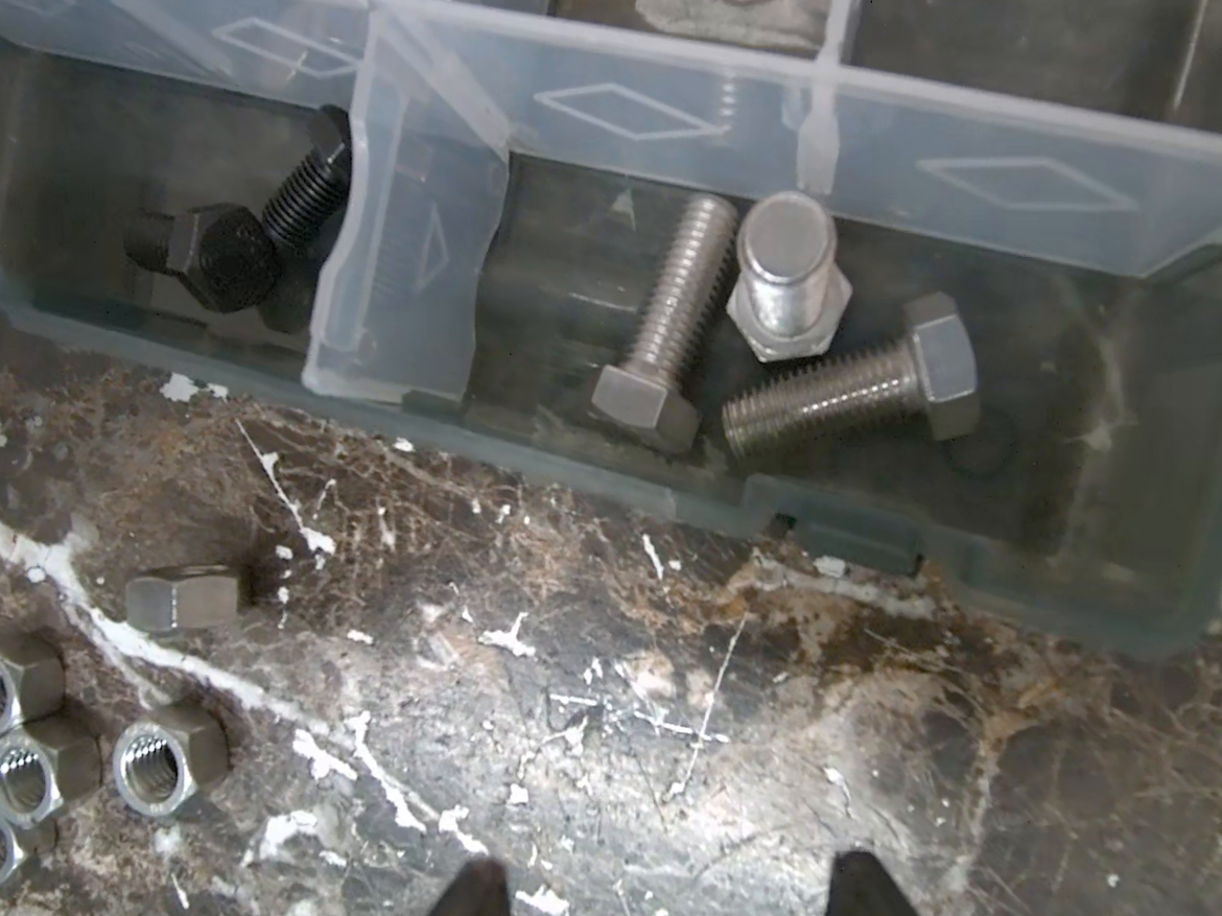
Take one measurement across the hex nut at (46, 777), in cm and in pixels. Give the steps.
Real size ≈ 2.3 cm
Opposite edges: (21, 728), (62, 808)
Size in pixels = √((62 − 21)² + (808 − 728)²) = 90 px
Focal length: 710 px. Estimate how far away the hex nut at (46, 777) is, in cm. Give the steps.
Distance = focal length × real size ÷ size in pixels = 710 × 2.3 ÷ 90 = 18.1 cm
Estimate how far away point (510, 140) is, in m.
0.16
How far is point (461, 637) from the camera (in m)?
0.18
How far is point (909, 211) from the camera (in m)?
0.14
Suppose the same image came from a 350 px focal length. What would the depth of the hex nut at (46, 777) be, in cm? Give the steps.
Distance = focal length × real size ÷ size in pixels = 350 × 2.3 ÷ 90 = 8.9 cm
